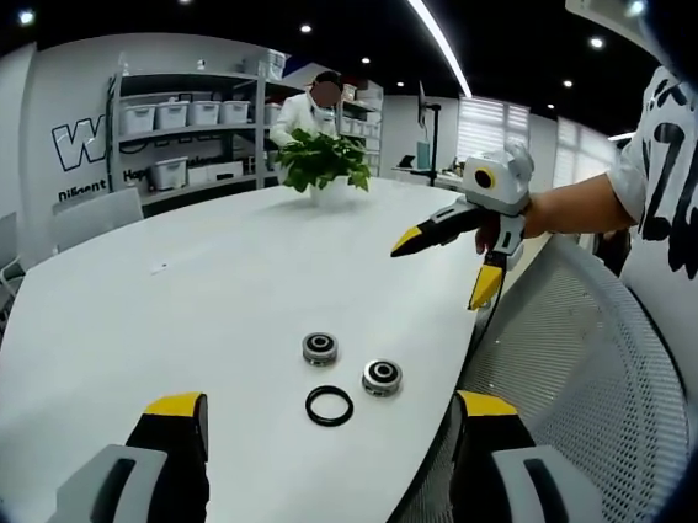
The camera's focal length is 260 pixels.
Estimate the distance between the camera and the spot at pixel x=257, y=170.
[1] 885 centimeters [2] 476 centimeters [3] 137 centimeters [4] 255 centimeters
Answer: 4
Who's farther from the camera here, the spot at pixel x=517, y=119 or the spot at pixel x=256, y=166?
[1] the spot at pixel x=256, y=166 [2] the spot at pixel x=517, y=119
Answer: 2
depth from camera for the spot at pixel x=208, y=139
[1] 348 centimeters [2] 239 centimeters [3] 505 centimeters
Answer: 2
